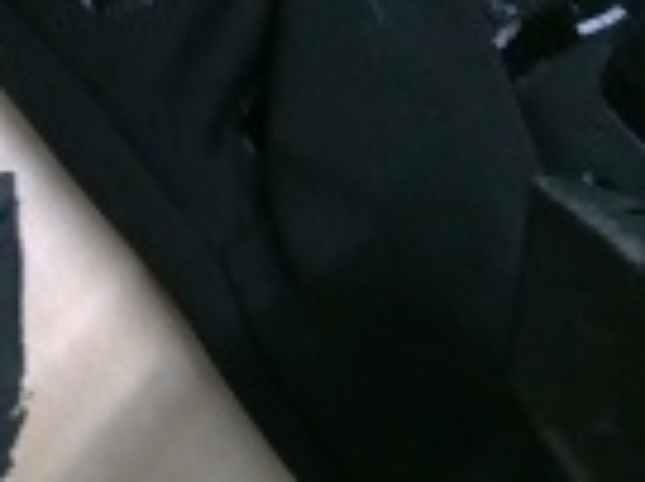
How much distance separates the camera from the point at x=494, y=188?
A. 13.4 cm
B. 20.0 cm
A.
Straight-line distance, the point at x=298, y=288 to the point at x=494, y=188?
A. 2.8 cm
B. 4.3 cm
A.
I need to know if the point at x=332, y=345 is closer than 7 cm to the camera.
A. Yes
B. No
B.
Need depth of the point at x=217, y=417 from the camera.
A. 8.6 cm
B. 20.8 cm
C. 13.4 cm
C.
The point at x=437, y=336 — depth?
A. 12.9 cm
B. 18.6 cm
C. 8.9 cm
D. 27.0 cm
A.
